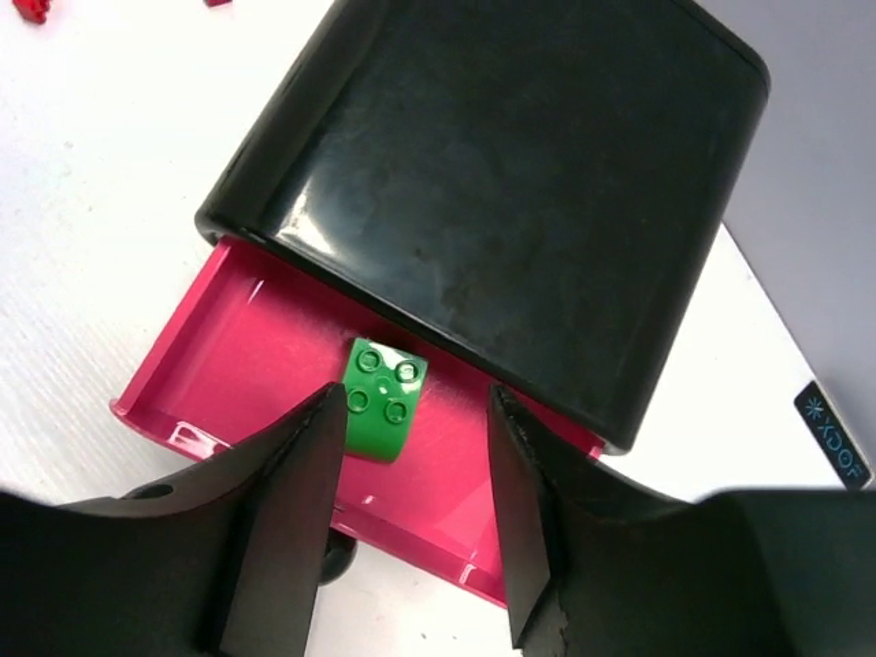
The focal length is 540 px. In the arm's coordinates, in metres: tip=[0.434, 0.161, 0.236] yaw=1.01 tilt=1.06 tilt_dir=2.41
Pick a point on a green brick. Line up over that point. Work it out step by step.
Green brick: at (385, 377)
Where the gripper would land: (373, 401)
Error right in the image ≈ 0.004 m
Error up in the image ≈ 0.010 m
Image right, in the arm's axes = (cos(yaw), sin(yaw)) = (cos(1.01), sin(1.01)) = (0.532, 0.847)
Image up, in the arm's axes = (-sin(yaw), cos(yaw)) = (-0.847, 0.532)
Move = error right * image right + error up * image up = 0.004 * (0.532, 0.847) + 0.010 * (-0.847, 0.532) = (-0.006, 0.009) m
Target = tip + move = (0.434, 0.161) + (-0.006, 0.009) = (0.428, 0.170) m
Distance to move = sqrt((-0.006)^2 + 0.009^2) = 0.011 m
Lined up already (within 0.02 m)? 0.011 < 0.02, so yes
